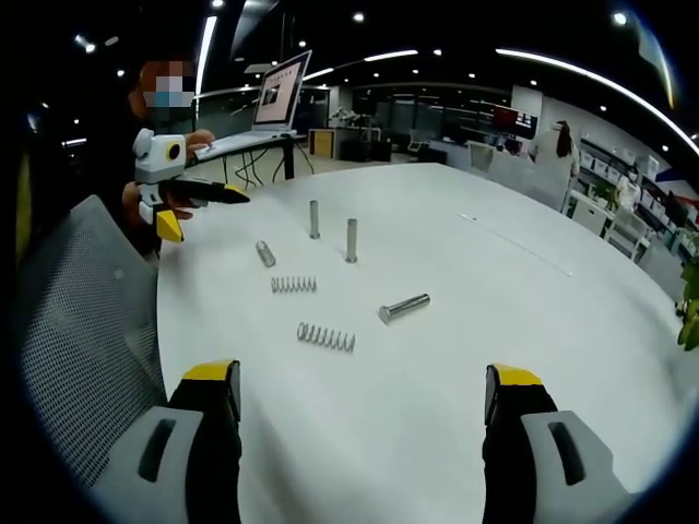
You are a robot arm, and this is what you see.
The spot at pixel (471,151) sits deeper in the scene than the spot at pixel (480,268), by 186 cm.
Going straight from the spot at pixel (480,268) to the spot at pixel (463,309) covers 10 cm.
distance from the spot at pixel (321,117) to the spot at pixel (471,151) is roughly 403 cm
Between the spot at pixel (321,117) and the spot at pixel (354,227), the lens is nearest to the spot at pixel (354,227).
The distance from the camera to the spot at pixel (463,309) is 24 cm.
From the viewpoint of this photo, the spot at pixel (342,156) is 462 cm away.
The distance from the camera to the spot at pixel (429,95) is 390 cm.
